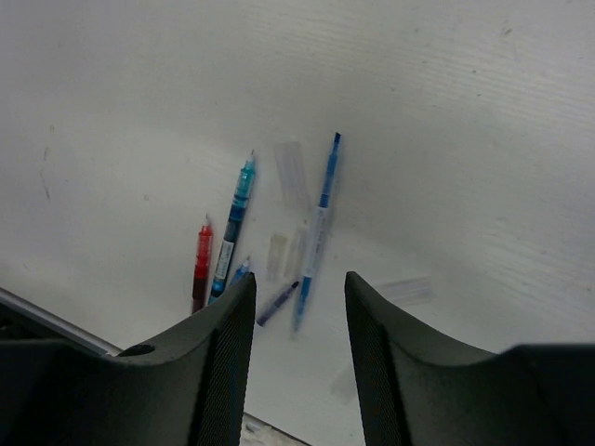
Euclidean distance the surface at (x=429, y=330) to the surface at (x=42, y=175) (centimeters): 32.2
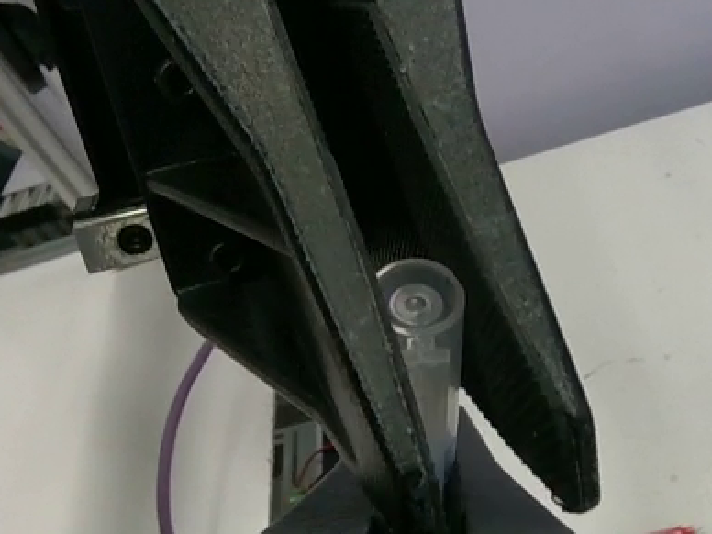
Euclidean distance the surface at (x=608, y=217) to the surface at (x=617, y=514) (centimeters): 26.5
